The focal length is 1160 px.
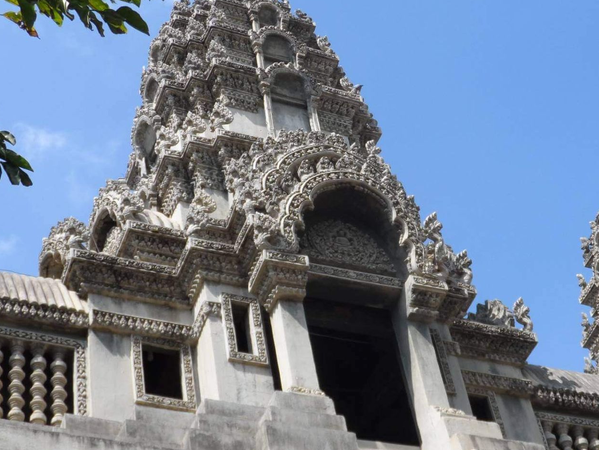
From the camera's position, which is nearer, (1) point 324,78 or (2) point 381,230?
(2) point 381,230

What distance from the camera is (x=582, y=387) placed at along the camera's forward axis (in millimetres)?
17507

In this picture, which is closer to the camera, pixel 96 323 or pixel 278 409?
pixel 278 409

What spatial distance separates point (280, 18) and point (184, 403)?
1046 cm

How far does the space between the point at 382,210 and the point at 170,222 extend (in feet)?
11.0

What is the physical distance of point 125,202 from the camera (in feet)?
54.7

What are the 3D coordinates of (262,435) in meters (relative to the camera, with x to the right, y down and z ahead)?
(-0.35, 1.99, 10.97)

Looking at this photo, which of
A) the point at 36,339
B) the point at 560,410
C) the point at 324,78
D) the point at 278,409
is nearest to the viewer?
the point at 278,409

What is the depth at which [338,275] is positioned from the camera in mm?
15232

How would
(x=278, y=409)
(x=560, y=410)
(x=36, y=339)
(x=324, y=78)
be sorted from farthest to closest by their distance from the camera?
1. (x=324, y=78)
2. (x=560, y=410)
3. (x=36, y=339)
4. (x=278, y=409)

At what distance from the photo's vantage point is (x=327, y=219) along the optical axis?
16.1 m

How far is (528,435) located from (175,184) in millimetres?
6597

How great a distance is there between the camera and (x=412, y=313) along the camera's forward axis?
592 inches

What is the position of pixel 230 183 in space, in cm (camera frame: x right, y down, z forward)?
(-100, -60, 1710)

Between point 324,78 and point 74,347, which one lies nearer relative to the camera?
point 74,347

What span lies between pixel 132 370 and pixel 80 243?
6.98ft

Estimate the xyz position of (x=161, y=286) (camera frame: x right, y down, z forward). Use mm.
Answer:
(-1830, 824, 15535)

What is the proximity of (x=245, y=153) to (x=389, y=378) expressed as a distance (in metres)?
4.04

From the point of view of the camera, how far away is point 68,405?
13731 millimetres

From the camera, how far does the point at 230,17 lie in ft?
73.4

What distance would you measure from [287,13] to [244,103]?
364 centimetres

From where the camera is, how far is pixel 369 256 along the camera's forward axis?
51.7 feet

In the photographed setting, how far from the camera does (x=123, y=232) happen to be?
636 inches
